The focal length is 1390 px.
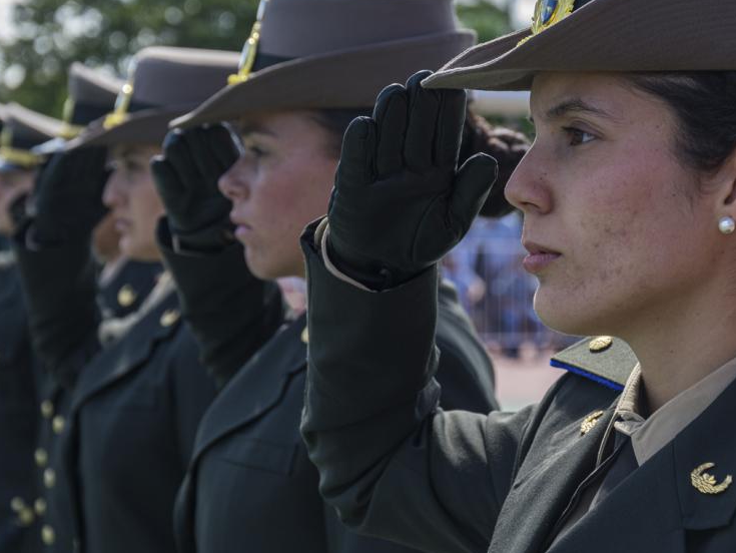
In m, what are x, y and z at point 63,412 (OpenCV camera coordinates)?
(-1.01, 0.45, 4.58)

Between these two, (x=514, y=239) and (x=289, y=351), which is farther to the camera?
(x=514, y=239)

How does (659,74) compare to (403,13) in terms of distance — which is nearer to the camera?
(659,74)

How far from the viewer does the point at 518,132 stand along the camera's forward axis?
9.68 feet

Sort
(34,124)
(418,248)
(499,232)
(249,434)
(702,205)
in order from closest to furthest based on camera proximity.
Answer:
(702,205) < (418,248) < (249,434) < (34,124) < (499,232)

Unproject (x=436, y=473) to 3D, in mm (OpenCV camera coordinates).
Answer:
(105, 303, 2147)

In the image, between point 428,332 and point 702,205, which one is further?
point 428,332

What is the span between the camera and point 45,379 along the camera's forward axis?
5.36 m

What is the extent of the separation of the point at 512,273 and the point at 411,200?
14.2 meters

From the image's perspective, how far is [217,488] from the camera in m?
2.79

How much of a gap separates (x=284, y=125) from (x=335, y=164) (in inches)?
5.5

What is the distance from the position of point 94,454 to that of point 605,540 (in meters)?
2.26

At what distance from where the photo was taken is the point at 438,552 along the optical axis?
2.23 m

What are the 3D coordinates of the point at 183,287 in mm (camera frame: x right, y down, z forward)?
(-449, 26, 3375)

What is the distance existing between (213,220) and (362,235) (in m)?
1.42

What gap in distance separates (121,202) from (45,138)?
2596 mm

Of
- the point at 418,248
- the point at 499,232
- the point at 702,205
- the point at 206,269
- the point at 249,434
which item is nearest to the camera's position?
the point at 702,205

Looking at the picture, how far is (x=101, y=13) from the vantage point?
3491cm

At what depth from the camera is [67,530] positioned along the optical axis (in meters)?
4.08

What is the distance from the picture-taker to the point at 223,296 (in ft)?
11.0

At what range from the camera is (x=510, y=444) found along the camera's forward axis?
214 centimetres

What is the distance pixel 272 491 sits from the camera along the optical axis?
267 centimetres

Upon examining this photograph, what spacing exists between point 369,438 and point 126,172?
228 centimetres
